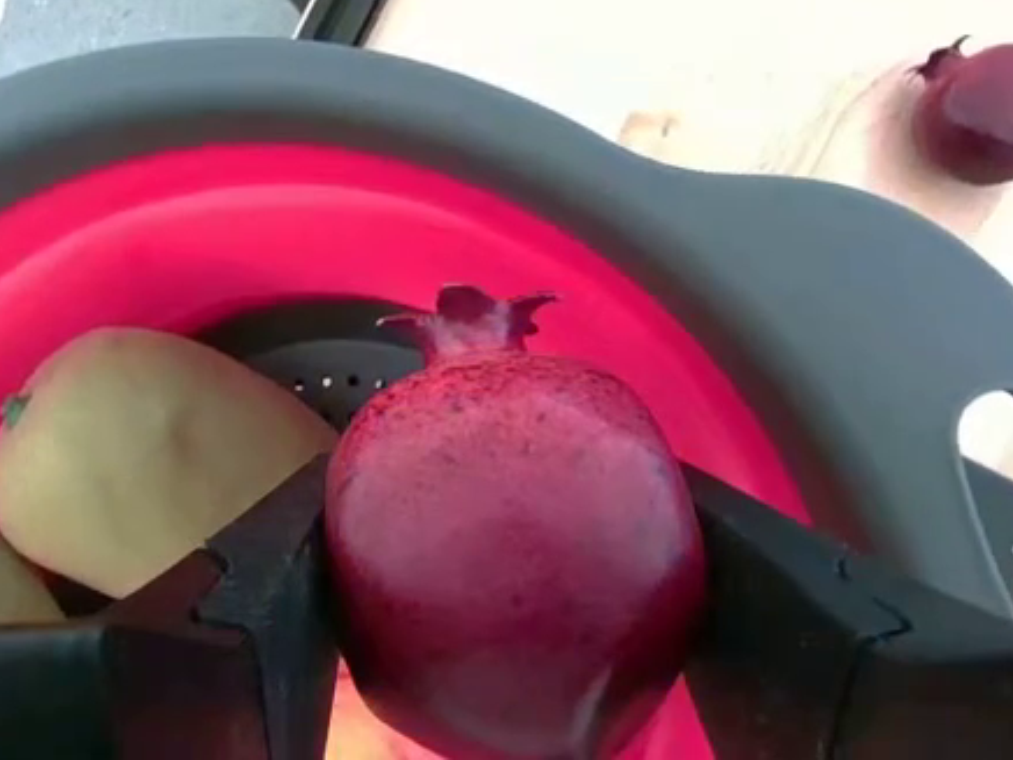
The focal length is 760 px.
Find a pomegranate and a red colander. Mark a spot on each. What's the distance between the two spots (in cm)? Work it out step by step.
Pomegranate: at (512, 538), depth: about 7.6 cm
Red colander: at (242, 228), depth: about 13.1 cm
Gap in the image plane: about 5.7 cm
Depth gap = 13.1 - 7.6 = 5.5 cm
Distance = sqrt(gap in the image plane^2 + depth gap^2) = sqrt(5.7^2 + 5.5^2) = 7.9 cm
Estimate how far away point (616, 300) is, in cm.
11.5
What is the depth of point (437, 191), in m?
0.114
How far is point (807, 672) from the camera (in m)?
0.065
